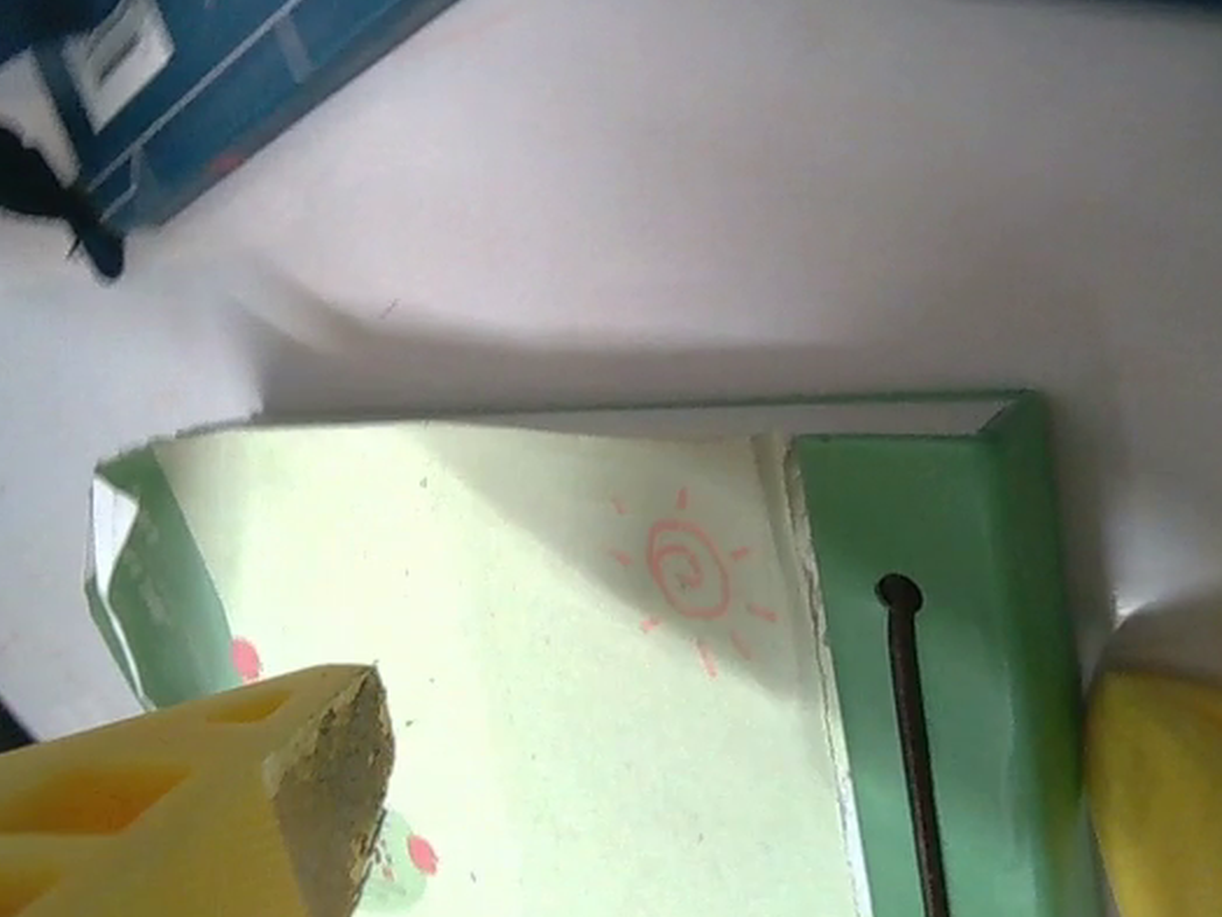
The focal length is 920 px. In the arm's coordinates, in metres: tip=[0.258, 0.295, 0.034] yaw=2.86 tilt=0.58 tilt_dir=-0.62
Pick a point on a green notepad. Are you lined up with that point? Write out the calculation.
Green notepad: at (616, 610)
Spot straight below the gripper: (760, 686)
Offset right in the image ≈ -0.020 m
Offset up in the image ≈ 0.004 m
Image right, in the arm's axes = (cos(yaw), sin(yaw)) = (cos(2.86), sin(2.86)) = (-0.961, 0.278)
Image up, in the arm's axes = (-sin(yaw), cos(yaw)) = (-0.278, -0.961)
Move = offset right · image right + offset up · image up = -0.020 · (-0.961, 0.278) + 0.004 · (-0.278, -0.961) = (0.018, -0.009) m
Goal = tip + move = (0.258, 0.295) + (0.018, -0.009) = (0.276, 0.286) m
Length of the move = √(0.018² + (-0.009)²) = 0.02012 m
Lined up (within 0.02 m)? 0.02012 ≥ 0.02, so no
